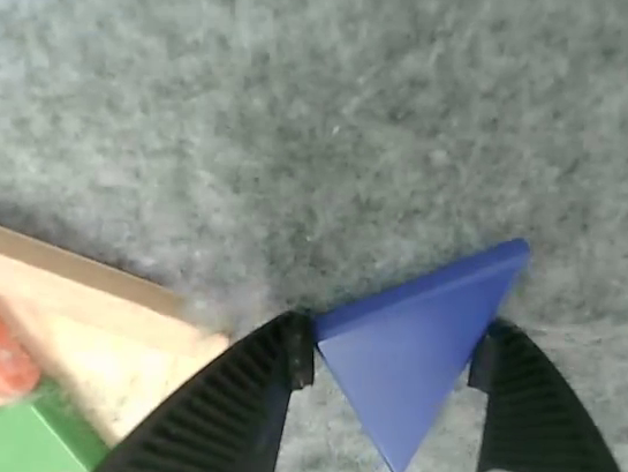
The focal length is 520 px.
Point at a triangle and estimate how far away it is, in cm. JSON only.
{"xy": [421, 334], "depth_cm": 11.9}
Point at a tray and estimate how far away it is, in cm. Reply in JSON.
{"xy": [69, 266], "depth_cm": 11.4}
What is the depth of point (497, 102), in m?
0.10
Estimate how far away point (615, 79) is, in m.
0.10
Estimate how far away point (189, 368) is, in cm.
12.5
